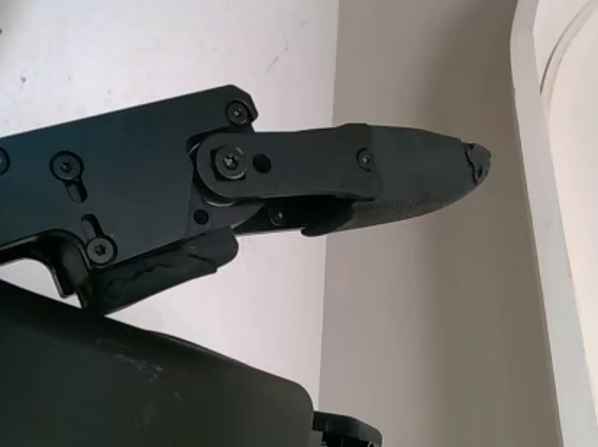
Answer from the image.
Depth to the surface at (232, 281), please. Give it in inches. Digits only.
19.1
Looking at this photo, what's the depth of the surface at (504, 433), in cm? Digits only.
59.0
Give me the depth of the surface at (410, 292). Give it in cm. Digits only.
68.4
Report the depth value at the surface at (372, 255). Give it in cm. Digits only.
71.2
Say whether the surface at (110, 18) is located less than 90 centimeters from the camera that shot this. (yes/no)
Yes.
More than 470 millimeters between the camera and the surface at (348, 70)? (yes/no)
Yes.
